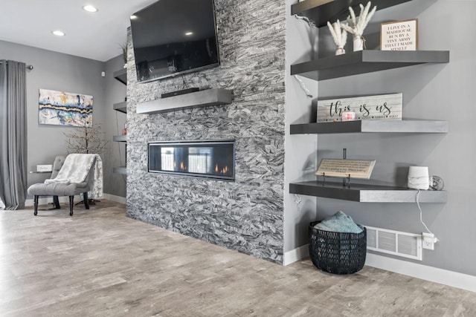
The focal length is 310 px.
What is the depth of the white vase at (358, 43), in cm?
215.6
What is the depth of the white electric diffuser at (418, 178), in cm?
205.3
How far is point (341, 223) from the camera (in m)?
2.231
